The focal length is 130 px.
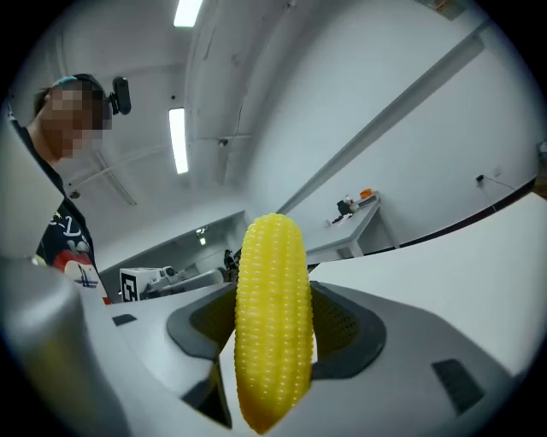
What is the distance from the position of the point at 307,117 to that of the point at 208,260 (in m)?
4.678

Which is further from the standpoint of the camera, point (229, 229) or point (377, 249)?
point (229, 229)

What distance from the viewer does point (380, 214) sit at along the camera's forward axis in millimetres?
1312

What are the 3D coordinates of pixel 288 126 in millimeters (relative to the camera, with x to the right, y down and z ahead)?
(225, -1421, 1779)

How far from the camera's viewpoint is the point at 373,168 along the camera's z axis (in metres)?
1.241

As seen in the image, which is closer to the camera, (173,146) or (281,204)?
(173,146)

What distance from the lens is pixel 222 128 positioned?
7.153ft

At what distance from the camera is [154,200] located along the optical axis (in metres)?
2.495

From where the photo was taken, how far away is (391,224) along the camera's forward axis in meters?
1.266

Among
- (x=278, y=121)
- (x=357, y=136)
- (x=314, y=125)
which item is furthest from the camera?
(x=278, y=121)

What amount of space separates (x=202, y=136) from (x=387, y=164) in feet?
9.861

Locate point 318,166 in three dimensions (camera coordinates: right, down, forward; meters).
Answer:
(0.626, -0.724, 1.704)

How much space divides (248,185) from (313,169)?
2.018 metres

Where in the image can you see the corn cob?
(273, 315)

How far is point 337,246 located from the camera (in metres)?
0.896

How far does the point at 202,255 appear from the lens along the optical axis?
3998 millimetres

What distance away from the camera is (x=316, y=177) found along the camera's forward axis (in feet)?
6.171

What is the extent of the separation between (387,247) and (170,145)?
3884 mm
